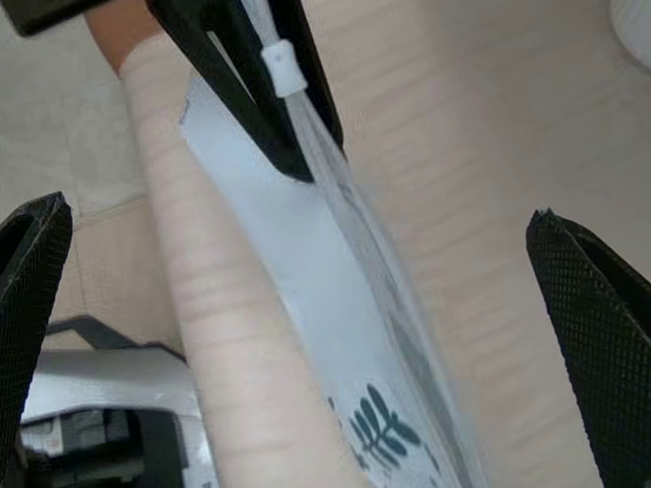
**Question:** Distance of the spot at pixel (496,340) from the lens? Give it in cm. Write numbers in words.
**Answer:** Twenty-nine centimetres

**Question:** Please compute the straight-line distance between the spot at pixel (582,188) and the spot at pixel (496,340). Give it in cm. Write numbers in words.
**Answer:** Nine centimetres

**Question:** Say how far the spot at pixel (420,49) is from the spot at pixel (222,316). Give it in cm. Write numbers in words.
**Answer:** Nineteen centimetres

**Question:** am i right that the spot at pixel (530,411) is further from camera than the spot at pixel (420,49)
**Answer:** No

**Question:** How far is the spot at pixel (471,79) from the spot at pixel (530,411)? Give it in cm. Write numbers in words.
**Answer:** Eighteen centimetres

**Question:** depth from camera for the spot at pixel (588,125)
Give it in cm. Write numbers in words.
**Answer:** Thirty-three centimetres

